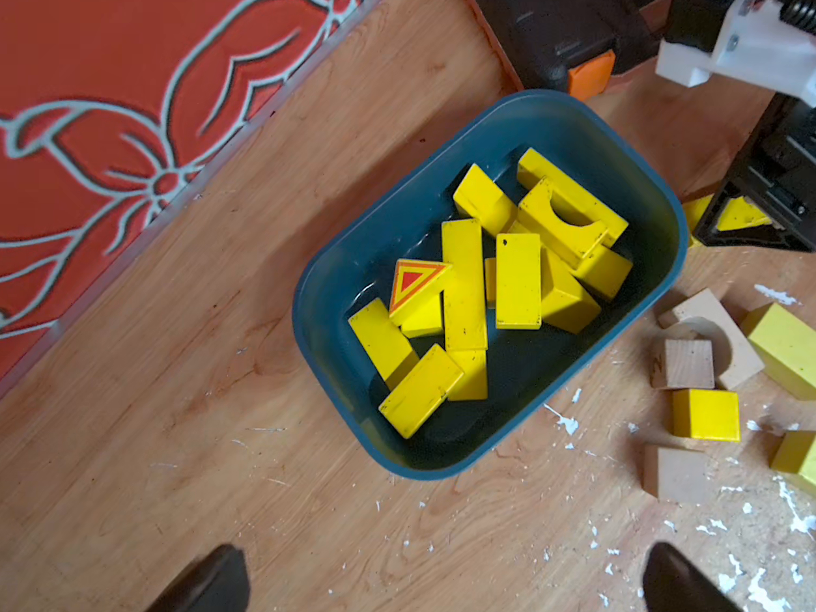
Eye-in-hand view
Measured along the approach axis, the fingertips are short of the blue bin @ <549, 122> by 28 cm.
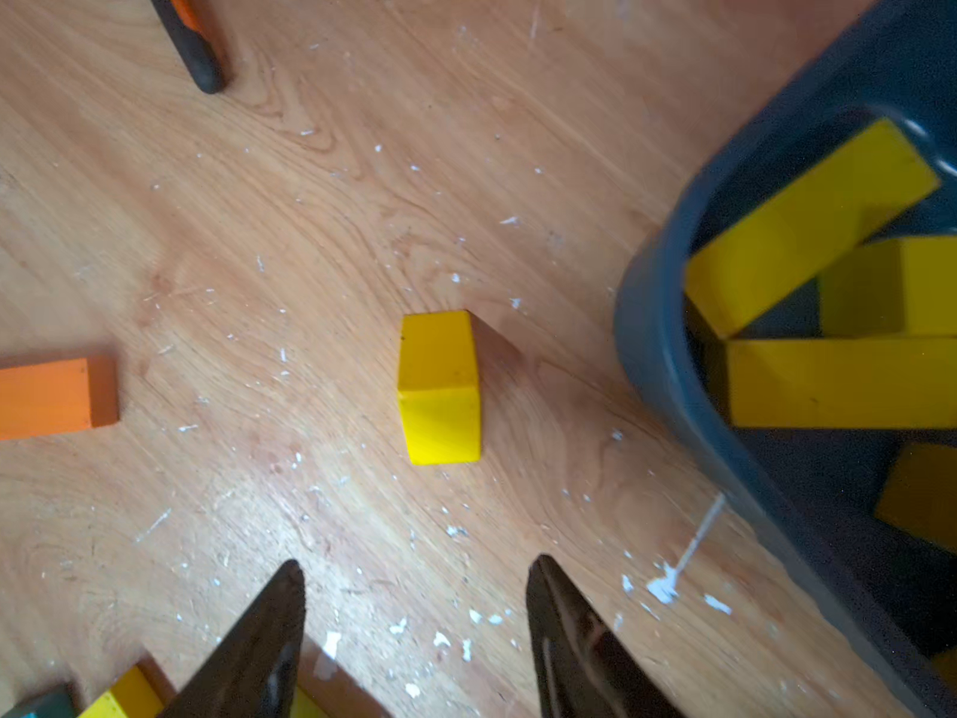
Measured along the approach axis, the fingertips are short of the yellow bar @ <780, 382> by 6 cm.
